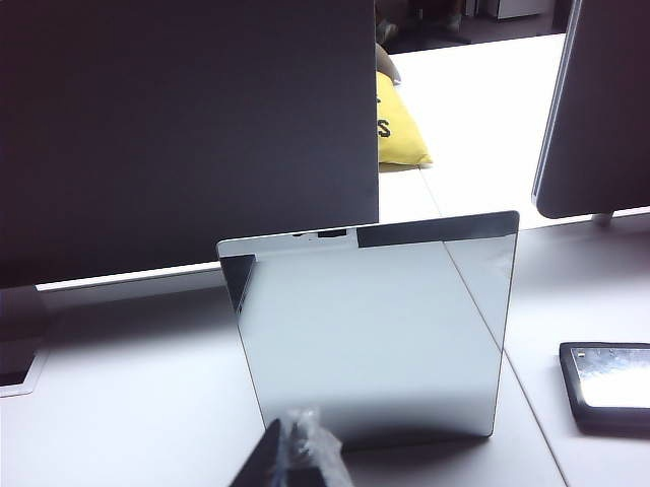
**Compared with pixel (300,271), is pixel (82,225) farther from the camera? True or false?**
True

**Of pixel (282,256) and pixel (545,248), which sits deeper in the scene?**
Pixel (545,248) is further.

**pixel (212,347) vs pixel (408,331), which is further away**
Probably pixel (212,347).

